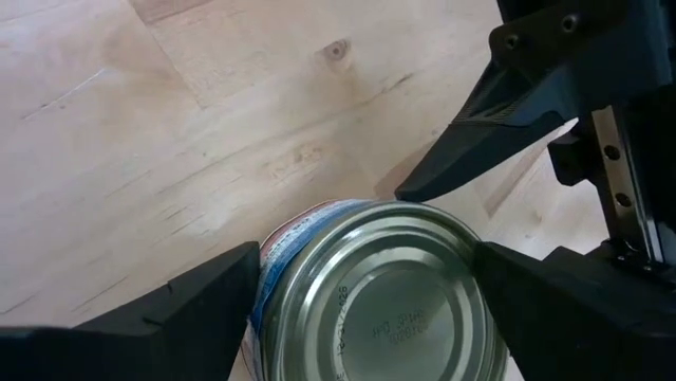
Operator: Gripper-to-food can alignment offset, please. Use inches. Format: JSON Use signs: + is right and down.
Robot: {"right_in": 0.0, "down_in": 0.4}
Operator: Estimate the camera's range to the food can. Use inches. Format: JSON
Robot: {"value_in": 3.9}
